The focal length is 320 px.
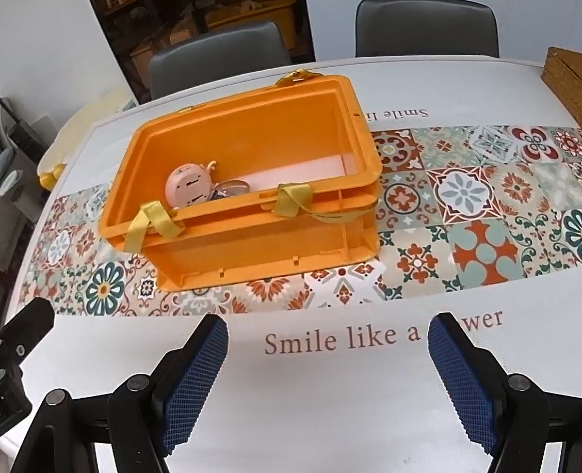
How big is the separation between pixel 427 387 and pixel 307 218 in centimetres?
21.5

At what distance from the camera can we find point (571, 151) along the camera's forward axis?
39.4 centimetres

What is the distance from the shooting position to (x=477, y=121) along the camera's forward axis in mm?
473

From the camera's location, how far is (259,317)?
1.196 ft

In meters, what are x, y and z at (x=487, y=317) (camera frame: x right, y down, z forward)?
(0.218, 0.093, 0.300)

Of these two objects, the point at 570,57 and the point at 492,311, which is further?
the point at 570,57

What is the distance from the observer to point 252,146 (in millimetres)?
431

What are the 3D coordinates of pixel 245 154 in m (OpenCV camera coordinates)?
(-0.066, -0.116, 0.441)

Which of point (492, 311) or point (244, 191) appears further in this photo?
point (244, 191)

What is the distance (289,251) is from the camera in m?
0.364

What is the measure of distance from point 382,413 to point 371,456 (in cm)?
4.8

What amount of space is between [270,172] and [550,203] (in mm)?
429

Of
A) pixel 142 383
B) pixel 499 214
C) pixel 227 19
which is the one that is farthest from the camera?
pixel 227 19

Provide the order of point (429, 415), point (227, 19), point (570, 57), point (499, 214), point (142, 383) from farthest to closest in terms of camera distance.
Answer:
point (227, 19), point (570, 57), point (499, 214), point (429, 415), point (142, 383)

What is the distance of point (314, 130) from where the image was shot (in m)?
0.414

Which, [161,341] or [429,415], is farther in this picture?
[161,341]

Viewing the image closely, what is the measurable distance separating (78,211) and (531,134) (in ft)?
2.966

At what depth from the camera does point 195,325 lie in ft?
1.232

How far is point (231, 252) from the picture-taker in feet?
1.170

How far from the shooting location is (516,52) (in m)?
0.933

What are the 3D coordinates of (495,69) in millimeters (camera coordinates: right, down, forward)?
(472, -402, 564)

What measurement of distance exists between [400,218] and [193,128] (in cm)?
30.0

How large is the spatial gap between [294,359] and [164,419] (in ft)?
0.902
